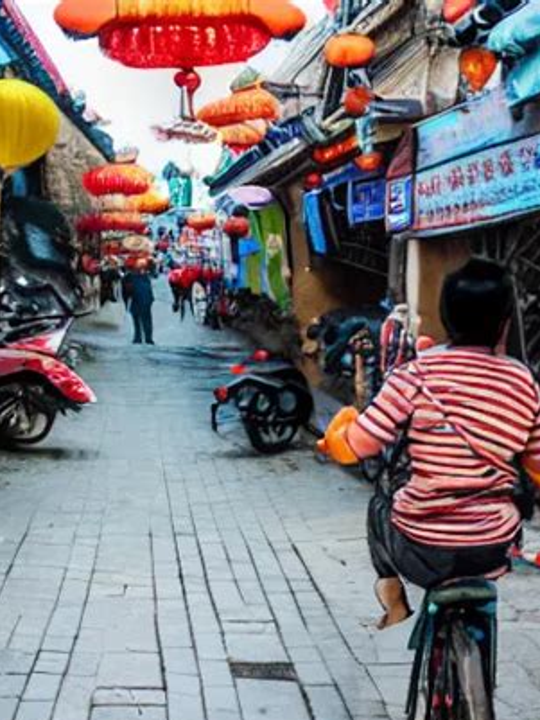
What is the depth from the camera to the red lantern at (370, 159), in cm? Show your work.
Edge pixels: (354, 161), (382, 161)
Actual size across the view ≈ 34.1 cm
Apparent size = 382 - 354 = 28 px
Focal length ≈ 1100 px
Depth = focal length · actual size / apparent size = 1100 · 34.1 / 28 = 1339.6 cm
